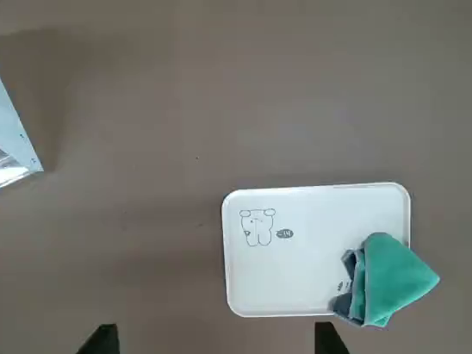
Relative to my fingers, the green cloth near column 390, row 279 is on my right.
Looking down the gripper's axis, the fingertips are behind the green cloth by 35.3 centimeters.
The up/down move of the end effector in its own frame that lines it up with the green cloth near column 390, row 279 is 9.8 centimeters down.
